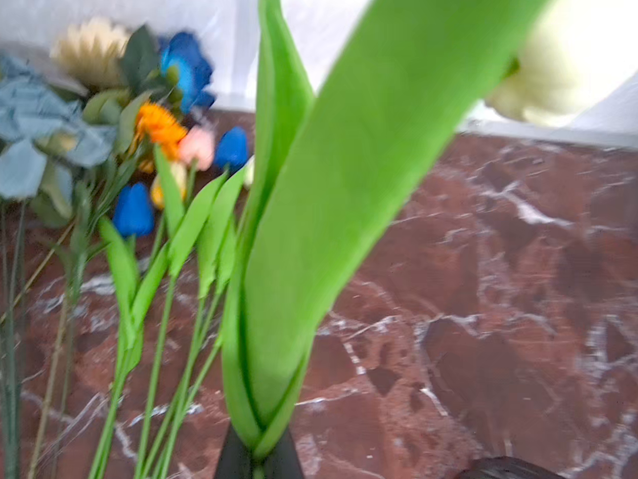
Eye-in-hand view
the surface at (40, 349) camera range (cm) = 24
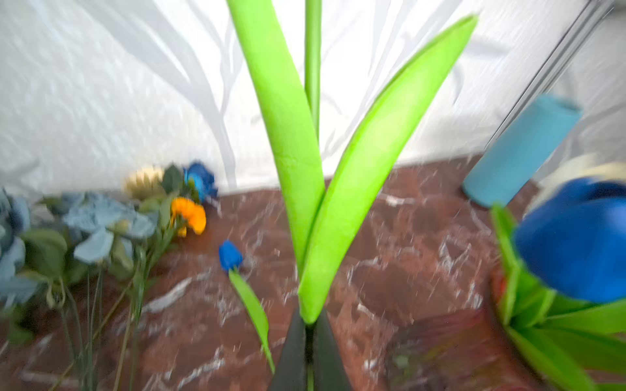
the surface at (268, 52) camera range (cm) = 7
